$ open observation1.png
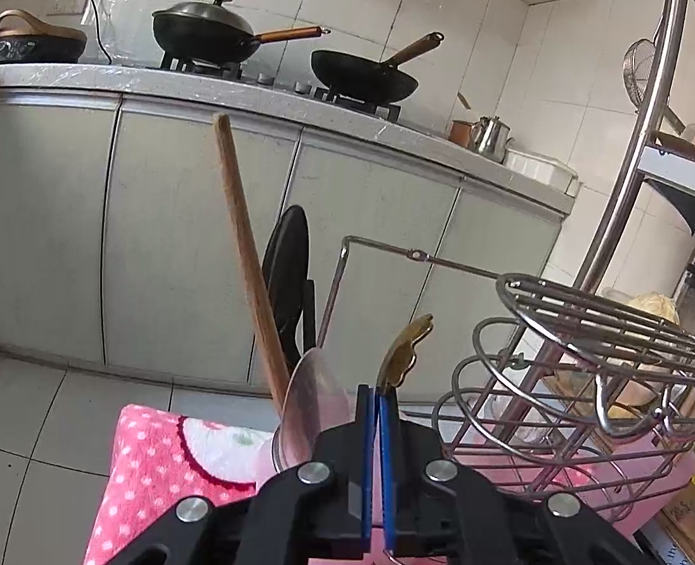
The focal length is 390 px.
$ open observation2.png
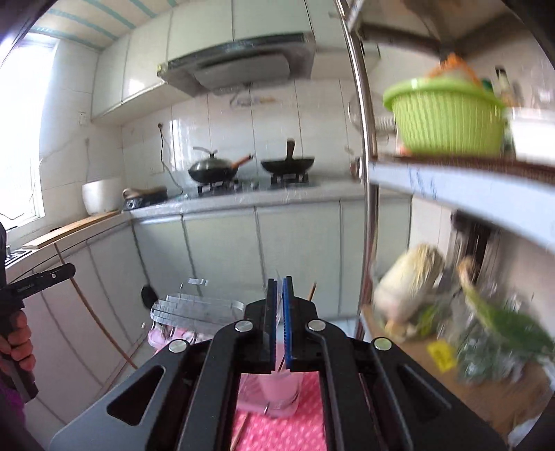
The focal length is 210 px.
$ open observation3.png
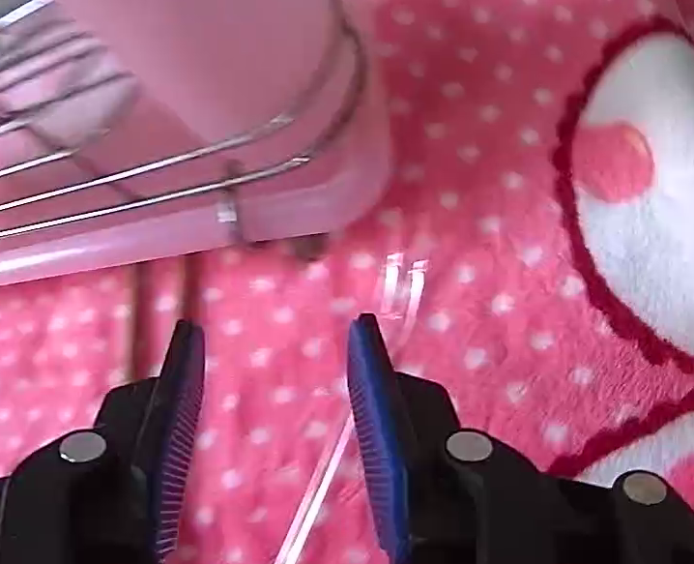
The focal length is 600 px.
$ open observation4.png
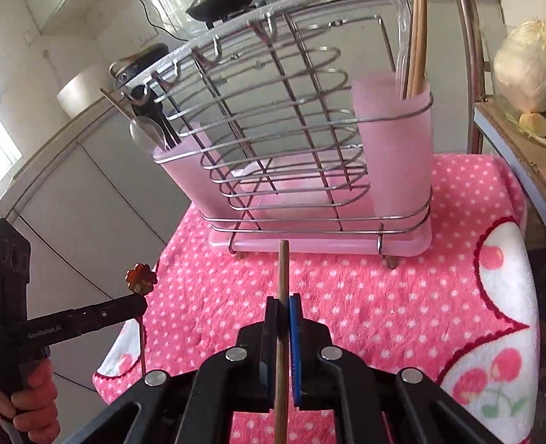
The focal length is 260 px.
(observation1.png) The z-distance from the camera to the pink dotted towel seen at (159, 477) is 0.242 meters.
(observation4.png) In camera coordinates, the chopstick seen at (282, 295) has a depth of 0.124 meters.
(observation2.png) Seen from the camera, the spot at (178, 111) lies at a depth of 1.380 meters.
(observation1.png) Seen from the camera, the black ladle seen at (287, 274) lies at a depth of 0.124 meters.
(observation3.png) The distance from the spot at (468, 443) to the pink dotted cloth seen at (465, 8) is 0.187 meters.
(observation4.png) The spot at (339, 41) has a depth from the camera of 0.700 meters.
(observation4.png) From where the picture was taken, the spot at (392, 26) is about 0.605 meters away.
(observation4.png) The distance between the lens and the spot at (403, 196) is 0.190 meters.
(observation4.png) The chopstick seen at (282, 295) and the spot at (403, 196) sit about 0.133 meters from each other.
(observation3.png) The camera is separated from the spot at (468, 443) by 0.084 meters.
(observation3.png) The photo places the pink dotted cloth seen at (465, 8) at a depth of 0.216 meters.
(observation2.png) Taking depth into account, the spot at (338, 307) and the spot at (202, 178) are 1.076 meters apart.
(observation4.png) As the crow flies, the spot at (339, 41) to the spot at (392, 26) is 0.194 meters.
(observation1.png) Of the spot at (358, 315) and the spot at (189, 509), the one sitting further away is the spot at (358, 315).
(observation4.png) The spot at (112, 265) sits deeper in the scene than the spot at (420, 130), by 0.698 meters.
